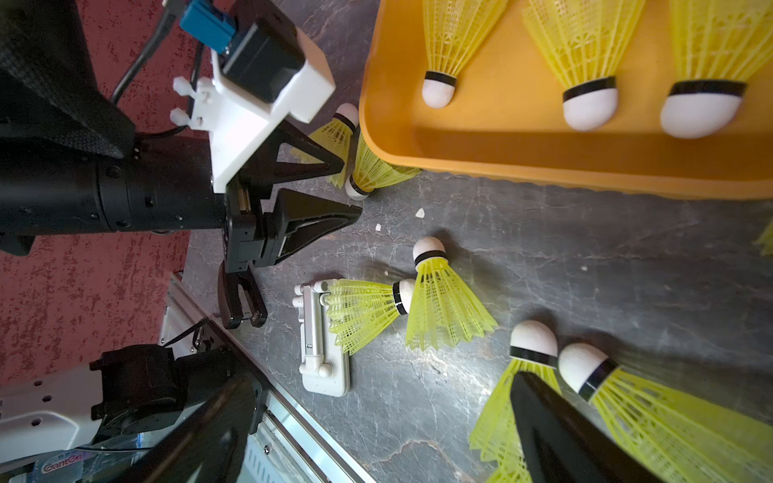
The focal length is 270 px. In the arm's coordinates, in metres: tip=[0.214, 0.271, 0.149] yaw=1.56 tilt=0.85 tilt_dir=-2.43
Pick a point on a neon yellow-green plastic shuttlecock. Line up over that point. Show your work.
Neon yellow-green plastic shuttlecock: at (449, 317)
Going straight down, the gripper lands at: (493, 331)
Offset right in the image: about -0.016 m
Offset up in the image: about 0.012 m
Image right, in the arm's axes = (cos(yaw), sin(yaw)) = (cos(1.56), sin(1.56)) = (0.011, 1.000)
Image up, in the arm's axes = (-sin(yaw), cos(yaw)) = (-1.000, 0.011)
Move = offset right * image right + offset up * image up = -0.016 * (0.011, 1.000) + 0.012 * (-1.000, 0.011) = (-0.012, -0.016) m
New position = tip + move = (0.214, 0.271) + (-0.012, -0.016) = (0.202, 0.255) m
Length of the move = sqrt((-0.012)^2 + (-0.016)^2) = 0.02000 m
Lined up before moving (within 0.02 m)? 0.02000 >= 0.02, so no
